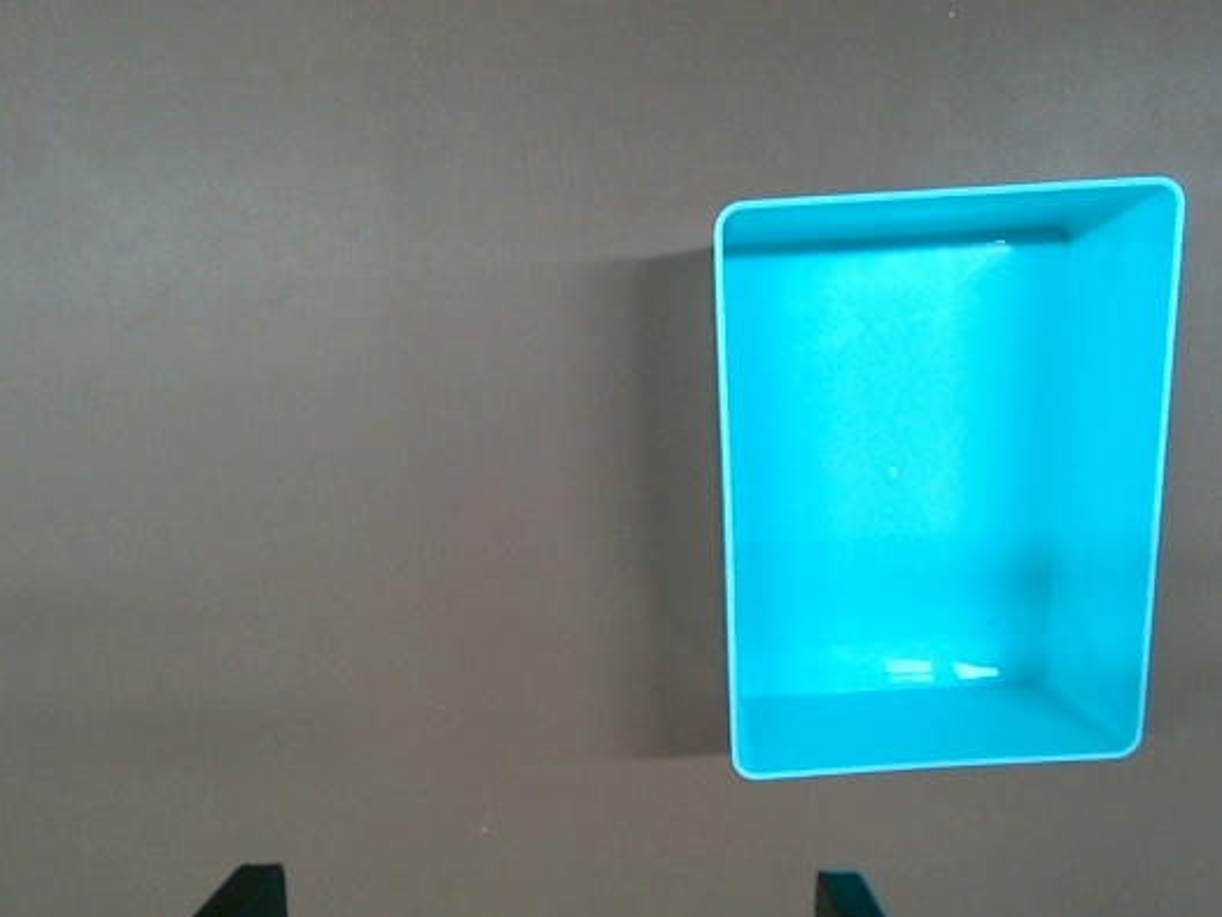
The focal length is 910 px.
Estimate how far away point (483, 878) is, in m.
0.656
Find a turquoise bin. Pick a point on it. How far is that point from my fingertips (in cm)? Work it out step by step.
Where the fingertips would meet: at (559, 892), depth ≈ 16.4 cm
Turquoise bin: at (929, 729), depth ≈ 57.0 cm
Forward = object depth - fingertip depth = 57.0 - 16.4 = 40.6 cm
Right of the fingertips ≈ 20.7 cm
Down from the fingertips ≈ 4.5 cm
Straight-line distance = sqrt(forward^2 + right^2 + down^2) = sqrt(40.6^2 + 20.7^2 + 4.5^2) = 45.8 cm
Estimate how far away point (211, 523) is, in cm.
59.6
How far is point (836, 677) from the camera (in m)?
0.625
